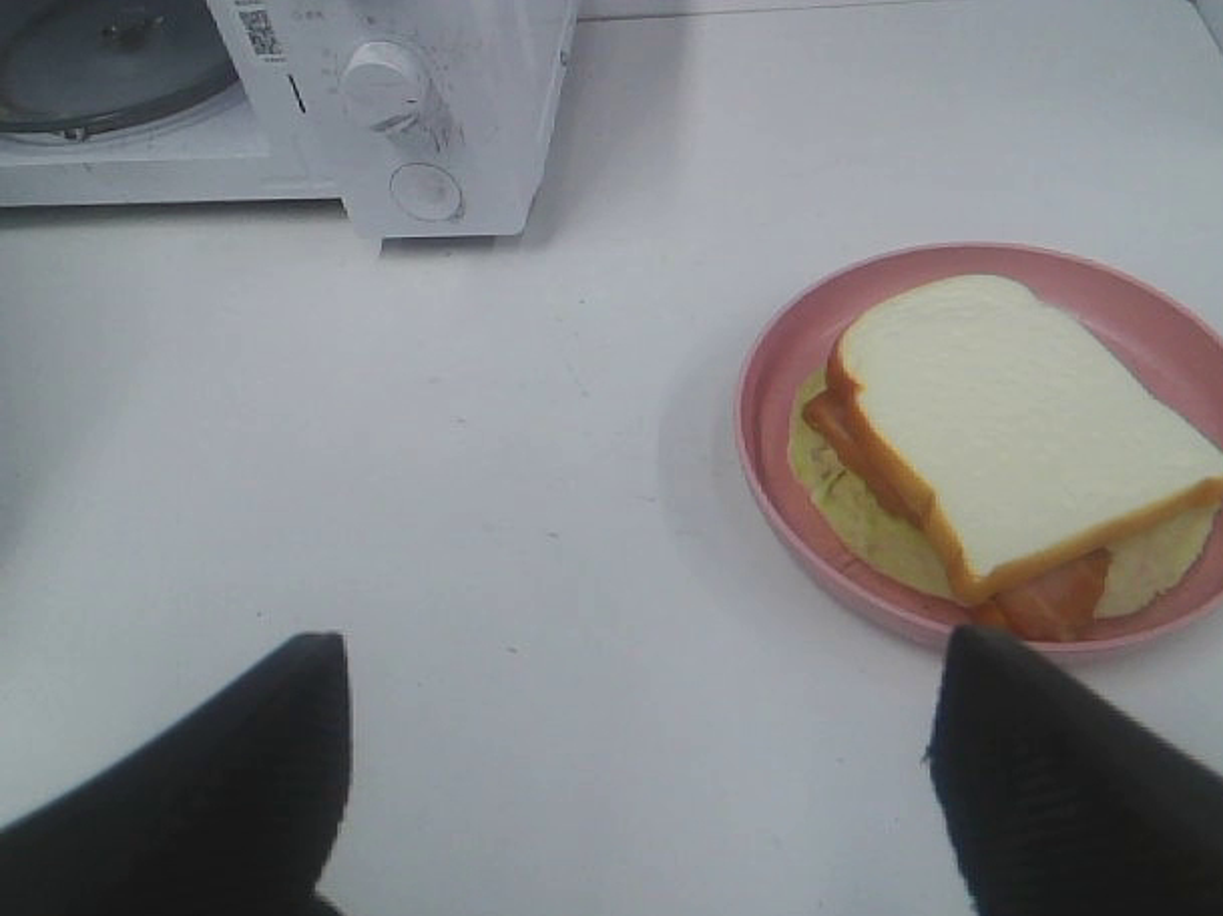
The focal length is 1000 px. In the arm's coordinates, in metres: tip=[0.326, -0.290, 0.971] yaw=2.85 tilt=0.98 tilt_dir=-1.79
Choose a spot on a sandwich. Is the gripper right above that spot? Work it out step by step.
Sandwich: pixel (1015, 430)
Spot straight below the gripper: below the image
Error right in the image ≈ 0.125 m
Error up in the image ≈ 0.175 m
Image right, in the arm's axes = (cos(yaw), sin(yaw)) = (cos(2.85), sin(2.85)) = (-0.958, 0.287)
Image up, in the arm's axes = (-sin(yaw), cos(yaw)) = (-0.287, -0.958)
Move = error right × image right + error up × image up = 0.125 × (-0.958, 0.287) + 0.175 × (-0.287, -0.958) = (-0.170, -0.132) m
New position = tip + move = (0.326, -0.290) + (-0.170, -0.132) = (0.156, -0.422) m
Length of the move = √((-0.170)² + (-0.132)²) = 0.215 m
Lined up (within 0.02 m)? 0.215 ≥ 0.02, so no
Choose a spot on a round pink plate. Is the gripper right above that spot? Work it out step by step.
Round pink plate: pixel (790, 370)
Spot straight below the gripper: below the image
Error right in the image ≈ 0.050 m
Error up in the image ≈ 0.244 m
Image right, in the arm's axes = (cos(yaw), sin(yaw)) = (cos(2.85), sin(2.85)) = (-0.958, 0.287)
Image up, in the arm's axes = (-sin(yaw), cos(yaw)) = (-0.287, -0.958)
Move = error right × image right + error up × image up = 0.050 × (-0.958, 0.287) + 0.244 × (-0.287, -0.958) = (-0.118, -0.219) m
New position = tip + move = (0.326, -0.290) + (-0.118, -0.219) = (0.208, -0.509) m
Length of the move = √((-0.118)² + (-0.219)²) = 0.249 m
Lined up (within 0.02 m)? 0.249 ≥ 0.02, so no
